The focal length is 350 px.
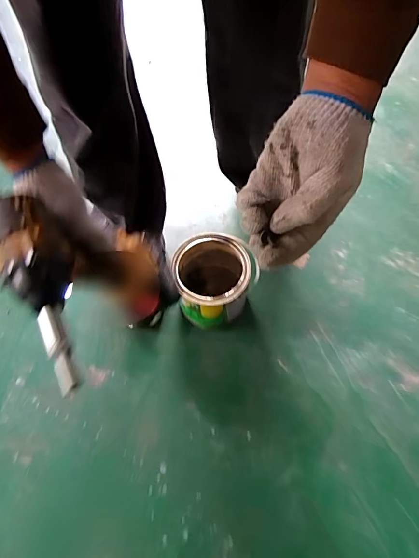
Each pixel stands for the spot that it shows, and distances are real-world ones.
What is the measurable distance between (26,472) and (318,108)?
800 millimetres

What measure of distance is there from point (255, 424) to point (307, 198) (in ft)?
1.816

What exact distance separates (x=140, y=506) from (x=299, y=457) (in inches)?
12.61

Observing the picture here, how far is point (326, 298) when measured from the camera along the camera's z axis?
84.6cm

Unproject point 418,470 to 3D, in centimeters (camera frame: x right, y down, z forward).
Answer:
(41.2, 37.7, 69.6)

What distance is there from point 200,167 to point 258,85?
0.794 feet

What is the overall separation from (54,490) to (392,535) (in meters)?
0.635

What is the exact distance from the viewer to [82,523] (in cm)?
66.8

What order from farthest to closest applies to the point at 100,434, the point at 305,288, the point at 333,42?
1. the point at 305,288
2. the point at 100,434
3. the point at 333,42

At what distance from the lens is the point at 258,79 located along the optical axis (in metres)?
0.613

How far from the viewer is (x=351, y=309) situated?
2.721 ft

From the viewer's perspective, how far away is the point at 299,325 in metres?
0.813

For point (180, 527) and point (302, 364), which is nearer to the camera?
point (180, 527)

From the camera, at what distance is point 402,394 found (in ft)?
2.509

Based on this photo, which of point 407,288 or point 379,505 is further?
point 407,288

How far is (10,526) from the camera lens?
2.150 ft

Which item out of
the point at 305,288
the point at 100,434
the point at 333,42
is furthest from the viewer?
the point at 305,288

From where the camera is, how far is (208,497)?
2.202 feet

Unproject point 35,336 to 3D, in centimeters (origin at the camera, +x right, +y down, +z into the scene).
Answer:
(-40.6, 13.4, 82.6)

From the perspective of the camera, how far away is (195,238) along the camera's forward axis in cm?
74.6

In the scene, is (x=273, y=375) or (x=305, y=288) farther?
(x=305, y=288)

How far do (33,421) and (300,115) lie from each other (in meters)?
0.768

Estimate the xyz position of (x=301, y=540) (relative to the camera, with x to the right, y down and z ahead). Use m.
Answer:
(0.165, 0.470, 0.633)
